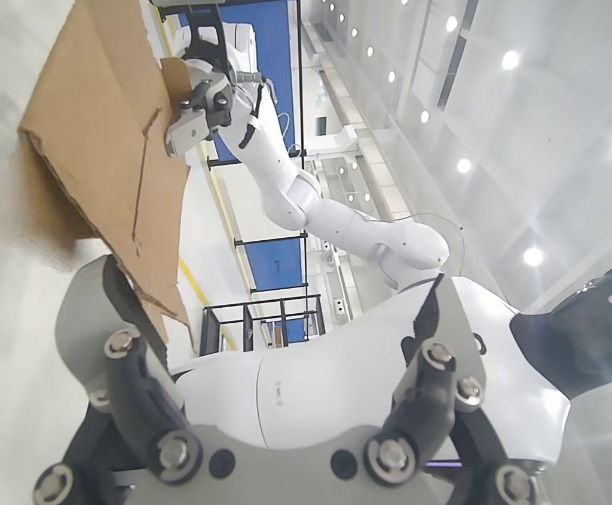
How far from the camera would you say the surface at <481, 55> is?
approximately 410cm
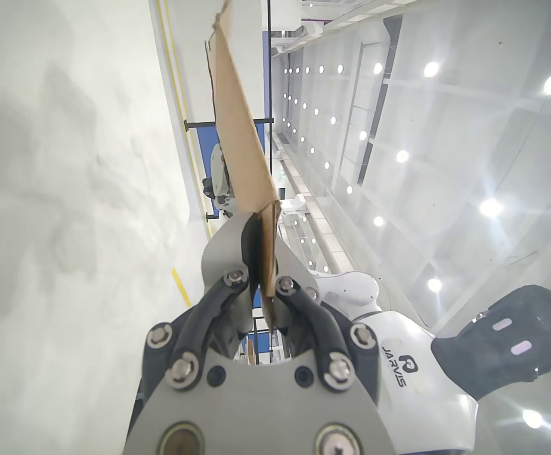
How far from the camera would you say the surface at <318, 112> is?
approximately 660cm
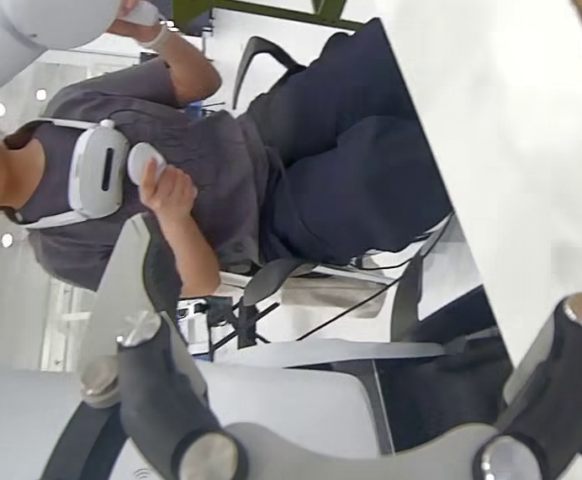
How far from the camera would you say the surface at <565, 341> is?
approximately 7cm
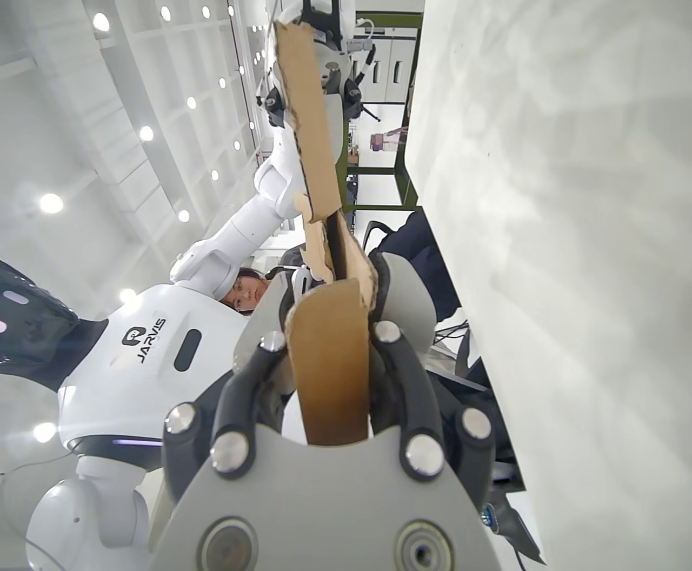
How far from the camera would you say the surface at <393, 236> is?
approximately 95cm
